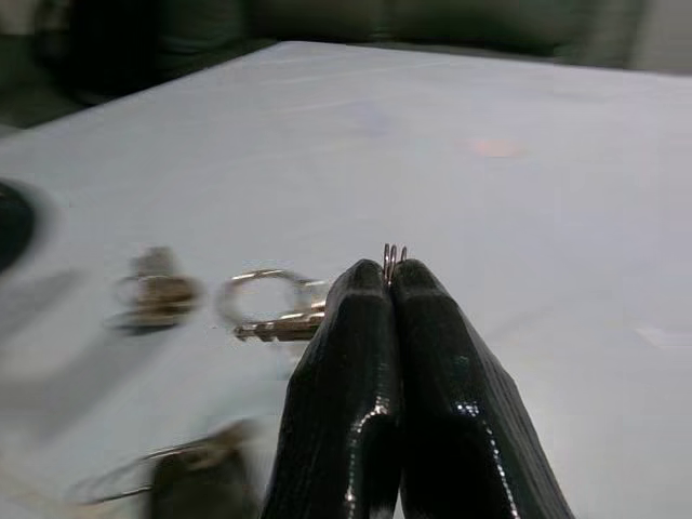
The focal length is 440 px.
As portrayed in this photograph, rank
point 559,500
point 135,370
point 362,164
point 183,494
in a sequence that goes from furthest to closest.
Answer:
point 362,164
point 135,370
point 183,494
point 559,500

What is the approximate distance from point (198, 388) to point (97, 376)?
41 millimetres

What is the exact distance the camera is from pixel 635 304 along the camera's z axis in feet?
0.69

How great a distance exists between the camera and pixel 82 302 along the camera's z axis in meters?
0.20

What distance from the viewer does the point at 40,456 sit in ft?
0.48

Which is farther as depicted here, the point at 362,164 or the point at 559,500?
the point at 362,164

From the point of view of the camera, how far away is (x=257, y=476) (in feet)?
0.46

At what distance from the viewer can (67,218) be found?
0.871ft

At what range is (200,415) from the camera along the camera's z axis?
0.16 meters

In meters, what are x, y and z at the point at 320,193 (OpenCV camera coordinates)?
(-0.016, -0.043, 0.301)

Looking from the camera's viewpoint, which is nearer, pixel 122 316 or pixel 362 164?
pixel 122 316

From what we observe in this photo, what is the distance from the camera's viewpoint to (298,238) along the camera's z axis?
0.827ft

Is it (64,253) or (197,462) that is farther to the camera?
(64,253)

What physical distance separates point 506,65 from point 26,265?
0.88 m

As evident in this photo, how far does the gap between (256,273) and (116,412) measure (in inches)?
3.50

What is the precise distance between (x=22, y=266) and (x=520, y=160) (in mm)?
345

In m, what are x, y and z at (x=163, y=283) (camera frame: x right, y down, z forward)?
(-0.087, 0.014, 0.211)

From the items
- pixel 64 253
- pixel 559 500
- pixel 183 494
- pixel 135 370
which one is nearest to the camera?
pixel 559 500

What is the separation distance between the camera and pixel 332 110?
449 millimetres

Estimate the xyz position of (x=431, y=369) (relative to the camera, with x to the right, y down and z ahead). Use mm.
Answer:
(13, 16, 63)

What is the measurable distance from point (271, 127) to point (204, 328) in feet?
0.86

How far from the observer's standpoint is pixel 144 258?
230 mm
